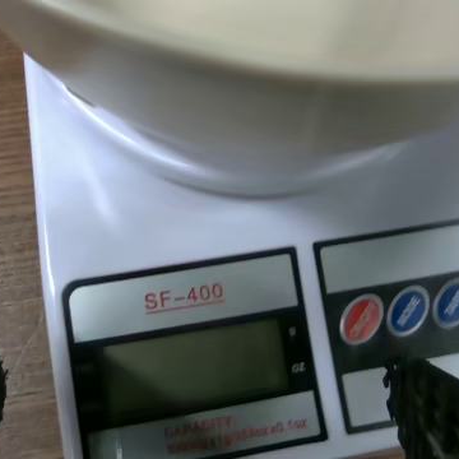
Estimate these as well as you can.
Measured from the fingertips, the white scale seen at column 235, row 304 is 2.8 cm away.
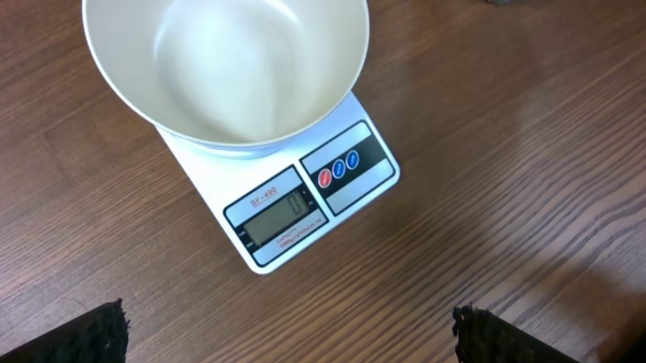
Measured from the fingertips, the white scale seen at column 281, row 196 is 19.2 cm away.
